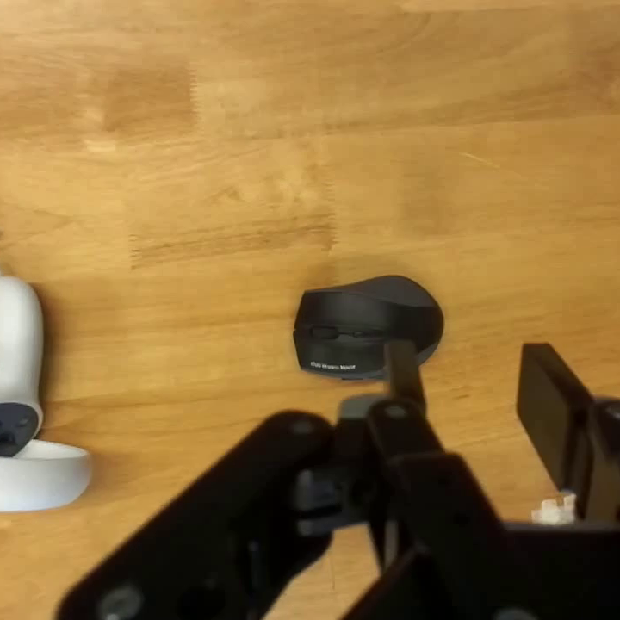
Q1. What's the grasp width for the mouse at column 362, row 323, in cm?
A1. 6.6 cm

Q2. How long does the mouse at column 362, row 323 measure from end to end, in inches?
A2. 3.9 in

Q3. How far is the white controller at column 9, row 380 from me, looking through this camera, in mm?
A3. 368 mm

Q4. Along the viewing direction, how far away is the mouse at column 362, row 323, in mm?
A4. 403 mm

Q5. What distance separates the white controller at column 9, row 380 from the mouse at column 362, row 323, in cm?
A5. 21.2 cm

